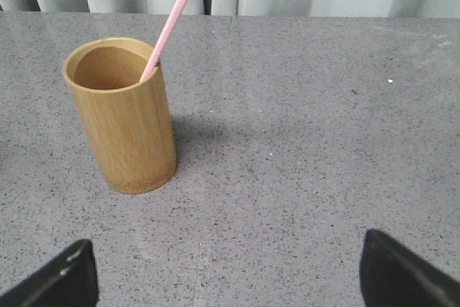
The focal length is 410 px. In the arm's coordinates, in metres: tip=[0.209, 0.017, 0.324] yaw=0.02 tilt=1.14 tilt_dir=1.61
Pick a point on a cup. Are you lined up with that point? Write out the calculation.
Cup: pixel (123, 112)
Where the gripper would land if lowered straight down: below the picture
Error right in the picture: about -0.091 m
Error up in the picture: about 0.195 m
Picture right, in the arm's axes = (cos(yaw), sin(yaw)) = (cos(0.02), sin(0.02)) = (1.000, 0.020)
Picture up, in the arm's axes = (-sin(yaw), cos(yaw)) = (-0.020, 1.000)
Move = error right * picture right + error up * picture up = -0.091 * (1.000, 0.020) + 0.195 * (-0.020, 1.000) = (-0.095, 0.193) m
Target = tip + move = (0.209, 0.017) + (-0.095, 0.193) = (0.114, 0.210) m
Length of the move = sqrt((-0.095)^2 + 0.193^2) = 0.215 m
Lined up (within 0.02 m)? 0.215 >= 0.02, so no
